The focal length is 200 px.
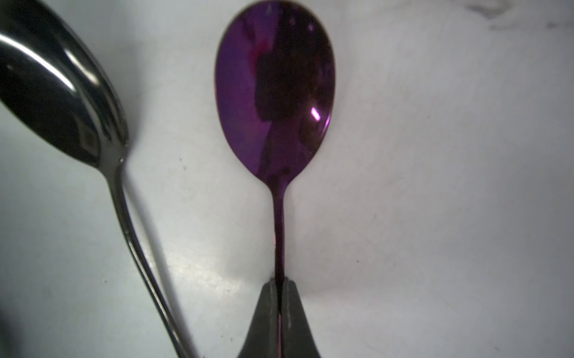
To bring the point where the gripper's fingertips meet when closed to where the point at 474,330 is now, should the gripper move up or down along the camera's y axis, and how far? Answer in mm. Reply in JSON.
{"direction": "down", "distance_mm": 21}

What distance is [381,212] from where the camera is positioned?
0.09 metres

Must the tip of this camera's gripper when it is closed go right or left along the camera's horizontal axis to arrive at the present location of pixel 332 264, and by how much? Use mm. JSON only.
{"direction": "right", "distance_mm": 24}

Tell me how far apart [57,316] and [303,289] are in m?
0.12

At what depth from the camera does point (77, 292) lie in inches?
3.61

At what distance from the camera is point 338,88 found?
0.07m

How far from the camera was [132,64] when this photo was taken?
0.07m

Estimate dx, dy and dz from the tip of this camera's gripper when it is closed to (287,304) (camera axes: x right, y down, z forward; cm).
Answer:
(0.3, -0.6, -1.8)

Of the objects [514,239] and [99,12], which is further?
[514,239]

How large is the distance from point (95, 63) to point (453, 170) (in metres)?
0.14

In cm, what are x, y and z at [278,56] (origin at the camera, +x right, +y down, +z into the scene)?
(0.0, -3.8, 6.6)

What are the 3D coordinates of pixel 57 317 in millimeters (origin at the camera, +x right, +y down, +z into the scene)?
(-105, 61, 95)

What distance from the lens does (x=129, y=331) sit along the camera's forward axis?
0.10 m

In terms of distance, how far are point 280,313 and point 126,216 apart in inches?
2.88

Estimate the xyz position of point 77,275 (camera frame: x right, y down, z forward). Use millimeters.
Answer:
(-90, 41, 90)

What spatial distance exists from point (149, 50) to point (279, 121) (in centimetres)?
4.9

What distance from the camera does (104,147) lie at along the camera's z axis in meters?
0.07

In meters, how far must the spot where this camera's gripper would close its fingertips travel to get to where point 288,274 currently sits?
0.01

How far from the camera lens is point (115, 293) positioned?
0.303ft

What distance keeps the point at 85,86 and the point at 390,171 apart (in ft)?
0.37

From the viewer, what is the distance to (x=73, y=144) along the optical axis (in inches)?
2.84

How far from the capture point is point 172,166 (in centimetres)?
7.8

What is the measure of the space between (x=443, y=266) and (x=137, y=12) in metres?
0.15

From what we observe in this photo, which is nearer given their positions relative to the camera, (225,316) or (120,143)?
(120,143)

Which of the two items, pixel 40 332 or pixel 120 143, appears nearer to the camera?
pixel 120 143
